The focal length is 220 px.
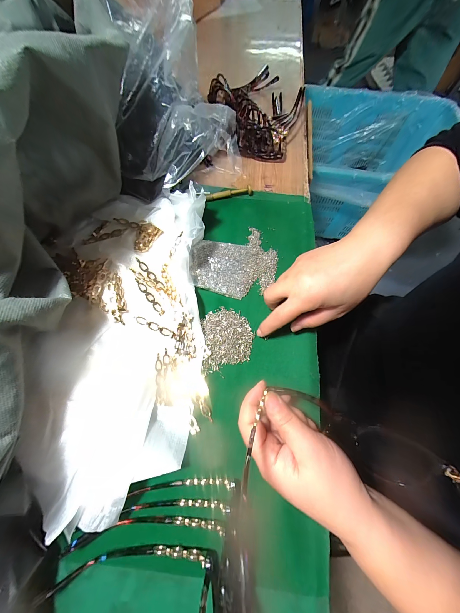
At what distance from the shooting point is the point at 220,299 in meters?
0.30

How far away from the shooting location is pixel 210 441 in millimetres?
232

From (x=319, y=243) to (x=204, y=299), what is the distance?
906 mm

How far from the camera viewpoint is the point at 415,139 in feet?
2.98

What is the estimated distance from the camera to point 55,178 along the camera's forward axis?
0.24m

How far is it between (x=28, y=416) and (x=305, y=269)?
11.63 inches

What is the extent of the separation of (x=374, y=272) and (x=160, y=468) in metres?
0.28

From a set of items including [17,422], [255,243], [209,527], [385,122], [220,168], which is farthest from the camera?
[385,122]

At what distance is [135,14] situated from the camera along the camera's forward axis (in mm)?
273

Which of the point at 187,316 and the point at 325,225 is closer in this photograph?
the point at 187,316

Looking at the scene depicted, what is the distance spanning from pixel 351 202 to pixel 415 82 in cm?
89.7

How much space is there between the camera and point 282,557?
206 millimetres

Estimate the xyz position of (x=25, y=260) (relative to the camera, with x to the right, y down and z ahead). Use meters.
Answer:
(-0.191, -0.043, 0.205)

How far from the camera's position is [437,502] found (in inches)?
8.24

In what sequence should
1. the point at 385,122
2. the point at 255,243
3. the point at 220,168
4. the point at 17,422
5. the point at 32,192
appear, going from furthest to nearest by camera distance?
the point at 385,122 → the point at 220,168 → the point at 255,243 → the point at 32,192 → the point at 17,422

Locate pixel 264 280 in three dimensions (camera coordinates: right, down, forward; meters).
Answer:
(0.048, -0.036, 0.307)

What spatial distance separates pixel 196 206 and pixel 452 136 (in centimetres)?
30.6

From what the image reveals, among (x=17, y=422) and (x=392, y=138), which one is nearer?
(x=17, y=422)

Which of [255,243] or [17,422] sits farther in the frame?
[255,243]

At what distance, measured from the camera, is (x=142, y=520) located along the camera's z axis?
209mm

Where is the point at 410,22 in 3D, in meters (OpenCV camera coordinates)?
(0.703, -1.107, 0.850)

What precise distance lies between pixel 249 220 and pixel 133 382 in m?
0.28

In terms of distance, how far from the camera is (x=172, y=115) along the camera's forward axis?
27.4 centimetres
